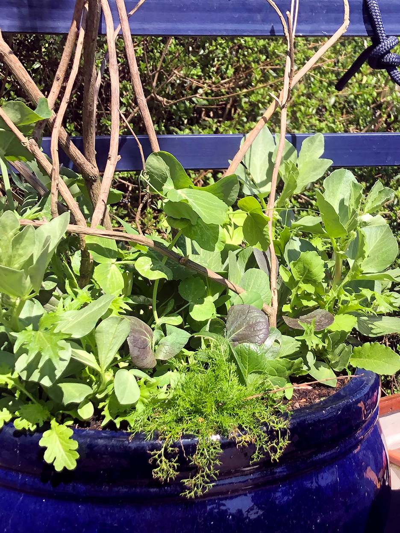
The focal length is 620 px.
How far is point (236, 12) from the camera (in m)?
0.963
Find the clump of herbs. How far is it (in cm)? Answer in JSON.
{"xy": [212, 419], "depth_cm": 54.4}
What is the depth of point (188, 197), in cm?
58.6
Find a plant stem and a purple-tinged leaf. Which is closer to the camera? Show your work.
Plant stem: at (158, 281), depth ≈ 65.9 cm
Purple-tinged leaf: at (141, 344), depth ≈ 58.0 cm
Comparison: 58.0 < 65.9
Answer: purple-tinged leaf
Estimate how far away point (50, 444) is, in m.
0.519
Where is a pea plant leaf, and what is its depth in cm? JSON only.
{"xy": [258, 164], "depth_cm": 77.9}
